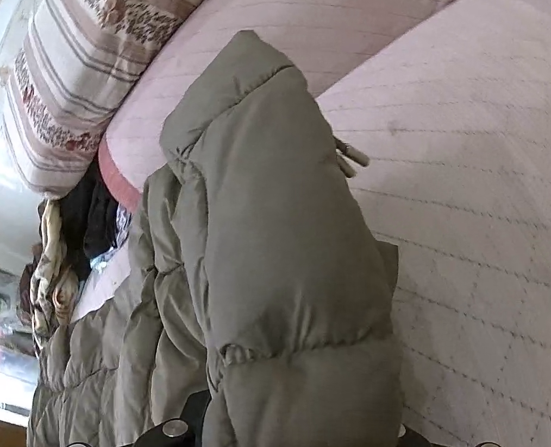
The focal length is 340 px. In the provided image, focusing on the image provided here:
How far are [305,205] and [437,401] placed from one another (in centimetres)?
16.4

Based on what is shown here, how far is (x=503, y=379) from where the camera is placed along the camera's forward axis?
144 millimetres

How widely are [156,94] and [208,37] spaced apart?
0.13 meters

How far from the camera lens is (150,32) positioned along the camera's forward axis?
0.46m

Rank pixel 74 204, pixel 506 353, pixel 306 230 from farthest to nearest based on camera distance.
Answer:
pixel 74 204 → pixel 506 353 → pixel 306 230

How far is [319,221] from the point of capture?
0.09 m

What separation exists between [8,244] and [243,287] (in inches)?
57.44

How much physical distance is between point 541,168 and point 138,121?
0.57m

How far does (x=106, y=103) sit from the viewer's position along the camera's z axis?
545 millimetres

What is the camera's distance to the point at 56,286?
2.630 ft

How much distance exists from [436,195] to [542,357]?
0.478 feet

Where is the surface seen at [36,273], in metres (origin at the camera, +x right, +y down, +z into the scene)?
(-0.669, 0.111, 0.748)

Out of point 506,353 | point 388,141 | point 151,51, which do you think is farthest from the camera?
point 151,51

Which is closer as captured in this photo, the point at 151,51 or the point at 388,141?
the point at 388,141

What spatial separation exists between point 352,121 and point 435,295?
0.23 meters

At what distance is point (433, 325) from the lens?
0.633ft

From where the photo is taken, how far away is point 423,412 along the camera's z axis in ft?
0.55

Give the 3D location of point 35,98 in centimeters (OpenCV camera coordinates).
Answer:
(-49.5, -28.5, 52.7)

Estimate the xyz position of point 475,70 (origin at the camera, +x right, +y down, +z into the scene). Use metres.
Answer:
(0.194, -0.160, 0.262)

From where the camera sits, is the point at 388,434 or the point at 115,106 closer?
the point at 388,434

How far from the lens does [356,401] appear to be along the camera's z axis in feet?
0.22

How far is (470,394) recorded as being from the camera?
153mm

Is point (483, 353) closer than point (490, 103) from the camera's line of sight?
Yes
